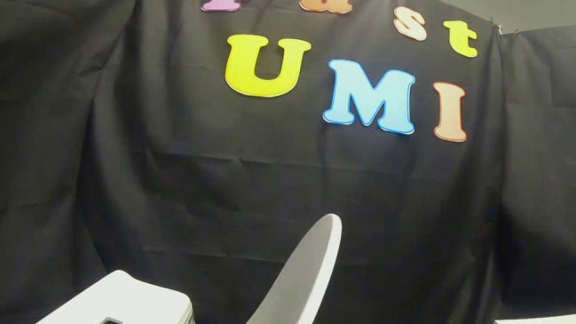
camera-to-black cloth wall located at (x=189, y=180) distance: 1033 millimetres
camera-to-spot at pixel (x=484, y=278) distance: 935 millimetres
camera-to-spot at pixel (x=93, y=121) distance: 904 millimetres
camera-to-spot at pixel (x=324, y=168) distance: 1062 millimetres
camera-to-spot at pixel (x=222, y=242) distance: 1042 millimetres
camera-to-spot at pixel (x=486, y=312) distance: 838 millimetres
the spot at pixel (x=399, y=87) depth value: 1085 millimetres
